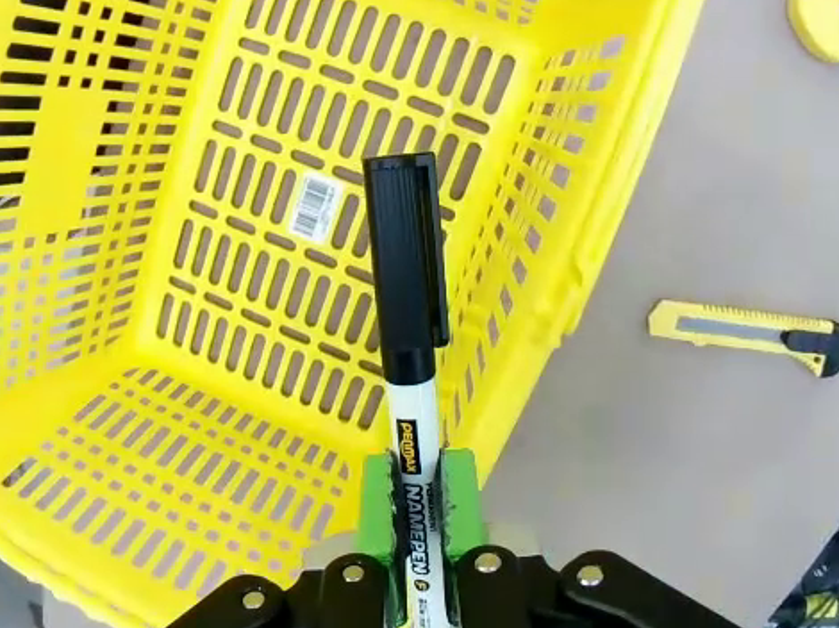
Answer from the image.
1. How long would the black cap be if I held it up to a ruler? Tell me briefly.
I make the black cap about 5 cm.
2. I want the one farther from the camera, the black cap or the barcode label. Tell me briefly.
The barcode label, by depth.
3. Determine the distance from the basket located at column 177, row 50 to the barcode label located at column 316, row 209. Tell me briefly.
I get 13 cm.
